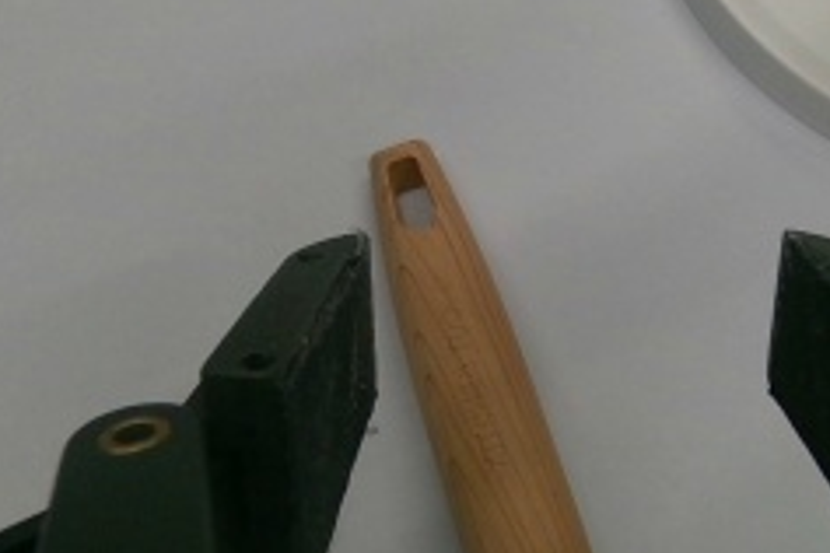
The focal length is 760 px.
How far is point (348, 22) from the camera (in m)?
0.216
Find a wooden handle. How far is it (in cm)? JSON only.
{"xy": [527, 551], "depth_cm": 13.0}
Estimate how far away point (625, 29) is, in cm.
21.9
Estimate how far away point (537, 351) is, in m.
0.172
